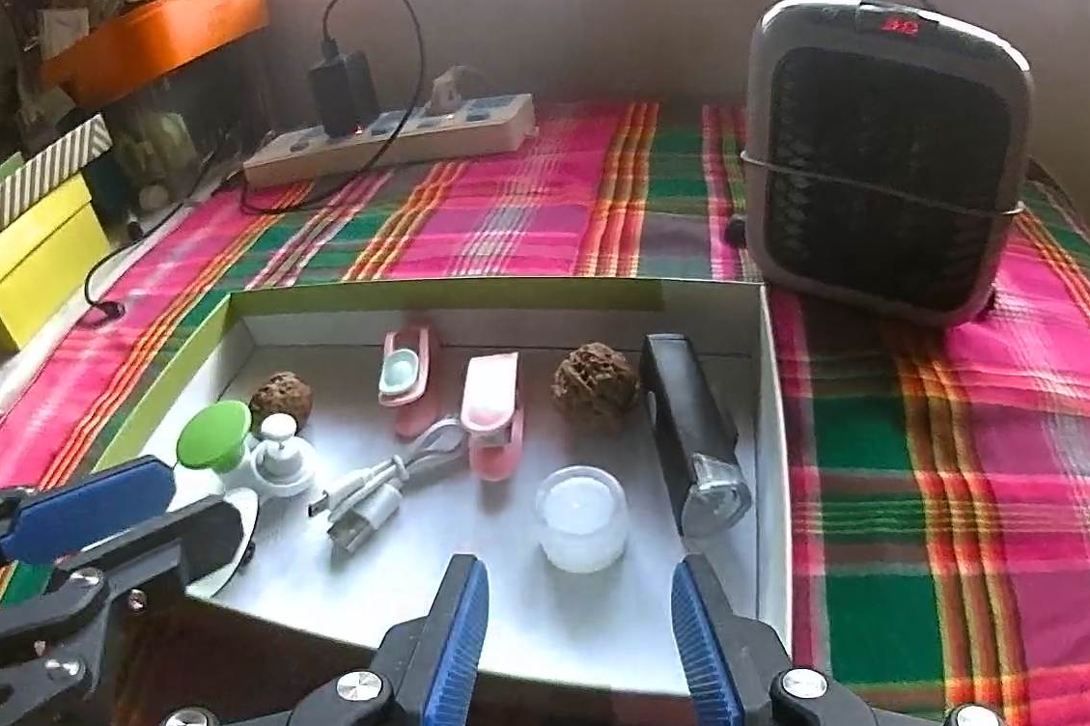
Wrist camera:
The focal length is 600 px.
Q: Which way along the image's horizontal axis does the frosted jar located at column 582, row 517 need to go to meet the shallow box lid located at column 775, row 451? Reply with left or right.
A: right
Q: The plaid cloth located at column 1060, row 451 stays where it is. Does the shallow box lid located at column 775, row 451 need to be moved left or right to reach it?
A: right
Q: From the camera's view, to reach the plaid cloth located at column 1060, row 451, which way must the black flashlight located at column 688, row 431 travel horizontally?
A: right
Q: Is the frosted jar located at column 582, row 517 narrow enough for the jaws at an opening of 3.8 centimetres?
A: yep
